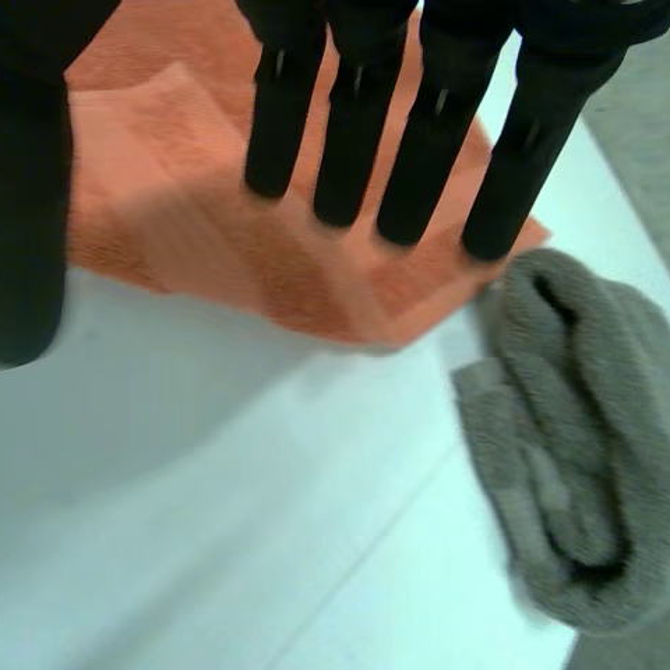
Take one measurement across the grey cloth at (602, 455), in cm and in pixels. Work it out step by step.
True size ~ 17.5 cm
Edge pixels: (533, 251), (656, 614)
Size in pixels = sqrt((656 - 533)**2 + (614 - 251)**2) = 383 px
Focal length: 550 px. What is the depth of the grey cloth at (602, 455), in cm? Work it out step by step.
Depth = focal length * true size / size in pixels = 550 * 17.5 / 383 = 25.1 cm
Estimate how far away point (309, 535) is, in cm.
22.2
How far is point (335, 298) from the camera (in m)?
0.27
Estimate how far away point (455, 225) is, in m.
0.35
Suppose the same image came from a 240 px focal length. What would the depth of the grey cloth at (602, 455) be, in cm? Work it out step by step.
Depth = focal length * true size / size in pixels = 240 * 17.5 / 383 = 11.0 cm
